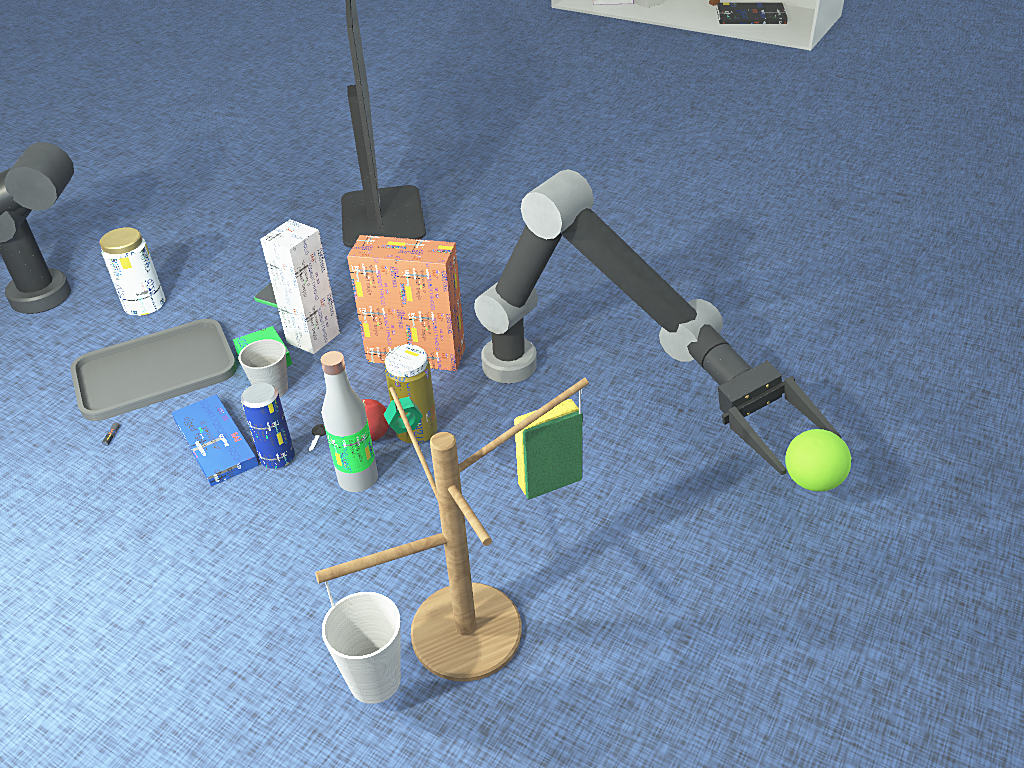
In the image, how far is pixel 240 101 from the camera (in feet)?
7.876

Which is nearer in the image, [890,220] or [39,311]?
[39,311]

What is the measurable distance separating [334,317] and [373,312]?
14.0 centimetres

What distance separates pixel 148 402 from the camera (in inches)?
59.06

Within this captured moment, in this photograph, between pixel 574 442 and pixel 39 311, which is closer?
pixel 574 442

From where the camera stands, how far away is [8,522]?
4.340 feet

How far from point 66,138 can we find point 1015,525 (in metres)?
2.224

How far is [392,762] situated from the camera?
1030 millimetres

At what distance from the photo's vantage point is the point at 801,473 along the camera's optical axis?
1.190m

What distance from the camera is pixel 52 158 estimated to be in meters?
1.569

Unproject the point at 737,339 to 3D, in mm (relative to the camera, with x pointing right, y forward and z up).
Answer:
(390, 1575, 77)

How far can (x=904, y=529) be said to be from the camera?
1.251m

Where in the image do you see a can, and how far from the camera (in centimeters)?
(268,425), 132.1 centimeters

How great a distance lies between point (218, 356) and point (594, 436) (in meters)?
0.677

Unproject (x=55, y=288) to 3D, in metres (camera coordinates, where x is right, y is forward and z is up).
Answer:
(-0.858, 1.712, 0.179)

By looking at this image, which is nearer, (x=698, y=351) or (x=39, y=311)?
(x=698, y=351)

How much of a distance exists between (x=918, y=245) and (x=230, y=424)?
4.333ft

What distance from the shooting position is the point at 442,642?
1.128 meters

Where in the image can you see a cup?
(362,636)
